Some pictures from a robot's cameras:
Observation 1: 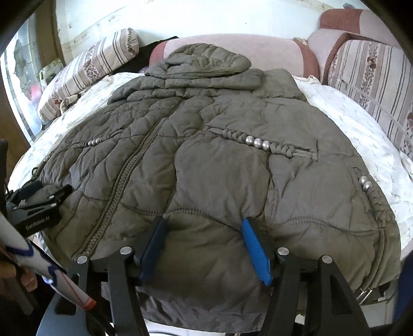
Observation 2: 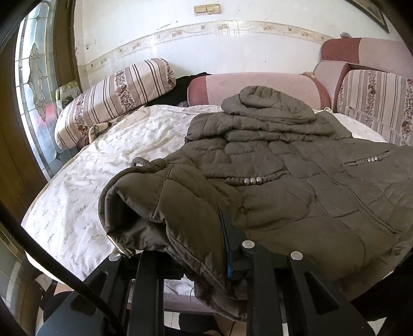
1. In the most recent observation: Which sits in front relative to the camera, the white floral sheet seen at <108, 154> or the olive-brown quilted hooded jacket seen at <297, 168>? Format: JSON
{"result": "olive-brown quilted hooded jacket"}
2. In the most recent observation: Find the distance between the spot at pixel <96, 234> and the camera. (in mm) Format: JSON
{"result_mm": 179}
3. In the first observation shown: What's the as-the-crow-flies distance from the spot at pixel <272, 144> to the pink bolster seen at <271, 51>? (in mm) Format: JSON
{"result_mm": 627}
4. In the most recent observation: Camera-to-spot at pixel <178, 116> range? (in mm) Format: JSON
{"result_mm": 678}
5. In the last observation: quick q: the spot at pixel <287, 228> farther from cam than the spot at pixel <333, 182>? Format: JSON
{"result": false}
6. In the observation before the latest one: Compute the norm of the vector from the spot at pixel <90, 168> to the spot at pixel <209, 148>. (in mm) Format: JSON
{"result_mm": 145}
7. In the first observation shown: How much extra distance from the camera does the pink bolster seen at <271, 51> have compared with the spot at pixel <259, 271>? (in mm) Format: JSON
{"result_mm": 397}
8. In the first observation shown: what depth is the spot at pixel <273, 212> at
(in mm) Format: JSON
{"result_mm": 107}
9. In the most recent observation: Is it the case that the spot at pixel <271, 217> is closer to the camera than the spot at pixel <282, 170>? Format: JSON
{"result": true}
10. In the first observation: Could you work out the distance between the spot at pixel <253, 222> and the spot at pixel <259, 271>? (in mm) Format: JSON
{"result_mm": 36}
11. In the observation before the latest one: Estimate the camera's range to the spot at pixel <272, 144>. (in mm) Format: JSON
{"result_mm": 152}
